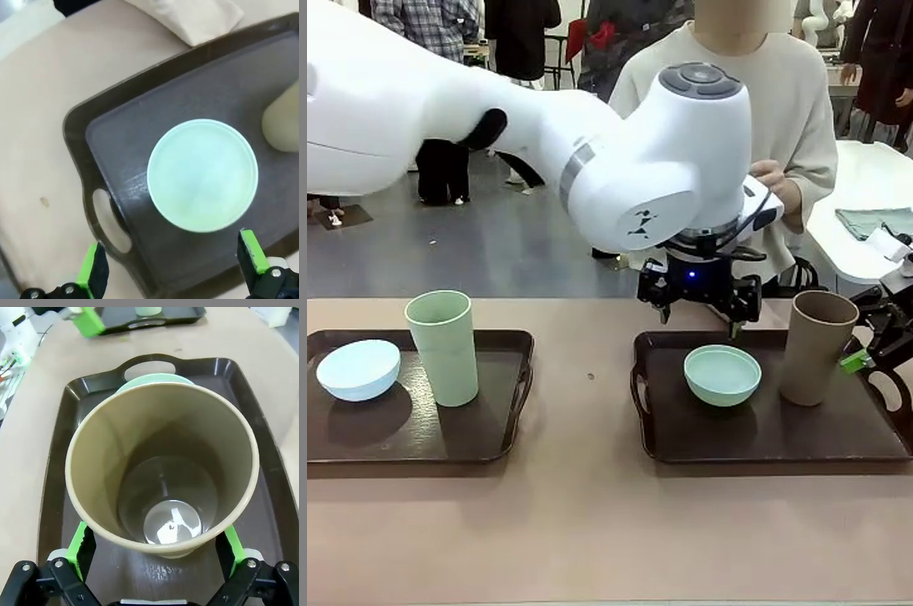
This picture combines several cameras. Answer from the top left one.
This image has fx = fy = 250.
1. Is the surface at <173, 246> less than 20 centimeters away from where the picture was taken? Answer yes or no.
no
2. How far does the camera sit from the dark mat located at <118, 142>?
30.2 centimeters
3. Need depth of the surface at <138, 204> from the camera.
29.7 centimeters
